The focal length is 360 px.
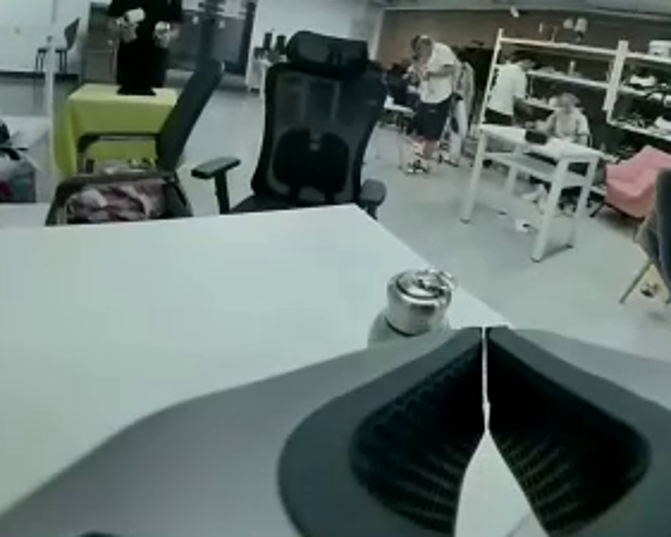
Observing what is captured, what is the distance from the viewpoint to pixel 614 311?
5.546 ft

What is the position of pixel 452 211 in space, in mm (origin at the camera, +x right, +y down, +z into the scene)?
(938, -447, 2867)

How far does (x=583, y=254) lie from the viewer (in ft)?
7.507

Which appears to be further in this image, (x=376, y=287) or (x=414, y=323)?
(x=376, y=287)

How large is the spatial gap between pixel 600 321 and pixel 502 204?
169.2 cm

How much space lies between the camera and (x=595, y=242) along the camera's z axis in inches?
96.85

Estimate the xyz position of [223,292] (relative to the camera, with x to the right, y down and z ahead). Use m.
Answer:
(-0.145, 0.033, 0.508)

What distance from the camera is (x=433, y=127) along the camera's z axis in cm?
348.7

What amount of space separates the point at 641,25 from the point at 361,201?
445.8cm

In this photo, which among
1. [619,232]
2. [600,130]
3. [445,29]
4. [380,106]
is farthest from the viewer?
[445,29]

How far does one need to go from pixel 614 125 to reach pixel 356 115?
3.376m

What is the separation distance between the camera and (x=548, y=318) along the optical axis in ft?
5.559

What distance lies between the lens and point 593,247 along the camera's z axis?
2.391 m

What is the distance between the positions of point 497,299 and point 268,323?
1661 mm

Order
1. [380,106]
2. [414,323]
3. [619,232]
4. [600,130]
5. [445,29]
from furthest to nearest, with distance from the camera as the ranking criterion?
[445,29] → [600,130] → [619,232] → [380,106] → [414,323]

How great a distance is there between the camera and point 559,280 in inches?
78.74

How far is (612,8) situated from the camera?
2761 millimetres

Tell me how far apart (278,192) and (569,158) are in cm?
167.2

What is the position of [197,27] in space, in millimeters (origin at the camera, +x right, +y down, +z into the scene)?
(-2572, -3681, 5349)

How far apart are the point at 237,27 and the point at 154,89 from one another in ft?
12.801

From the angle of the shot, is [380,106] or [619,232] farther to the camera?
[619,232]

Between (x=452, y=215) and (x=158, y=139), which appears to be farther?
(x=452, y=215)

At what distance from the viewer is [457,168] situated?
387.3 cm
